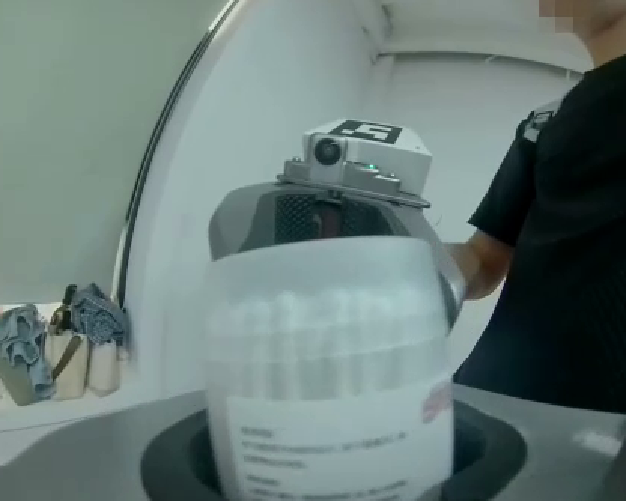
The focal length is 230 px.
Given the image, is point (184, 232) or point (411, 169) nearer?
point (411, 169)

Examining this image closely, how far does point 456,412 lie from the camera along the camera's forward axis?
0.062m

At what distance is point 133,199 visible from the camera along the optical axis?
0.843 m

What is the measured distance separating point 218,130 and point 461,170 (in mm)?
1346

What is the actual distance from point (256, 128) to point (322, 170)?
3.204 ft

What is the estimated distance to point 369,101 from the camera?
1503 millimetres

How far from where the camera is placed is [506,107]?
1.050 m

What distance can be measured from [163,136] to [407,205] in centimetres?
108.0

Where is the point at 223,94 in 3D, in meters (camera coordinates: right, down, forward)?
(-0.364, -0.619, 0.783)

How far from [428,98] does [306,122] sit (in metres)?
0.941

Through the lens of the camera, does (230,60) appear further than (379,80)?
No

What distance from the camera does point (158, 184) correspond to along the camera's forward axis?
2.466ft

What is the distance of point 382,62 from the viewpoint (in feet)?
4.851

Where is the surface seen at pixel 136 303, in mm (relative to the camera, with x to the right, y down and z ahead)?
(-691, 196, 760)

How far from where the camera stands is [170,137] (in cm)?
77.3

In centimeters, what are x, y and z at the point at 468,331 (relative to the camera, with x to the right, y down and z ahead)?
(81.9, 43.0, 99.0)

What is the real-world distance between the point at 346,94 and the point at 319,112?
0.341 metres

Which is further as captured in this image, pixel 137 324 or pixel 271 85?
pixel 271 85

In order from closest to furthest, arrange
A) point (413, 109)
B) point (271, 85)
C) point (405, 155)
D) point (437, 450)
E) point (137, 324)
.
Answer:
point (437, 450) → point (405, 155) → point (137, 324) → point (271, 85) → point (413, 109)

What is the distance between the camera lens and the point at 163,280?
0.786 metres

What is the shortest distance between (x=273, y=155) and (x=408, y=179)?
103.4 cm

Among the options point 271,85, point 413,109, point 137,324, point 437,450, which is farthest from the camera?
point 413,109

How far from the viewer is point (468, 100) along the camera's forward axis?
1183 millimetres
